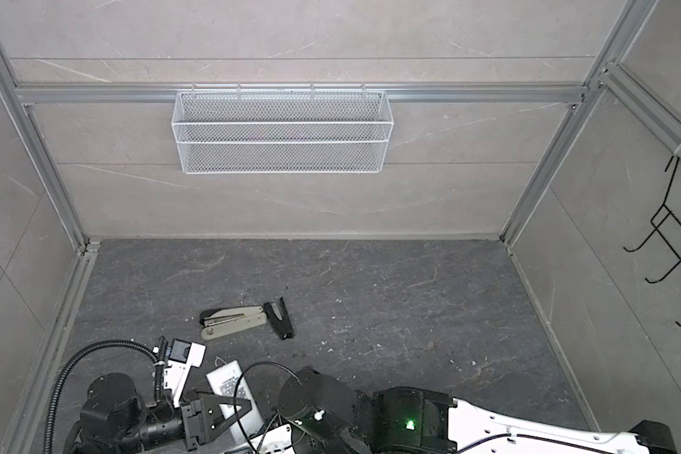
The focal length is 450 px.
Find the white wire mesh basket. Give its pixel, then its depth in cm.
(344, 136), 89.9 cm
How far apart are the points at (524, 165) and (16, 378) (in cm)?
128.0
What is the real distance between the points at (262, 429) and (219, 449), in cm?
33.7
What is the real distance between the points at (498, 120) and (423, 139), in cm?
16.3
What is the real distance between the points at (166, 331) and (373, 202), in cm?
61.9
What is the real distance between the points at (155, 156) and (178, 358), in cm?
61.7
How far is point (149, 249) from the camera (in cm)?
121.3
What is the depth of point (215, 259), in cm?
119.1
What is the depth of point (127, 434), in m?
0.57
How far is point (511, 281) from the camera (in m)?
1.15
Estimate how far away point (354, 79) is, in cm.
92.7
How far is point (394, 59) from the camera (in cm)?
89.3
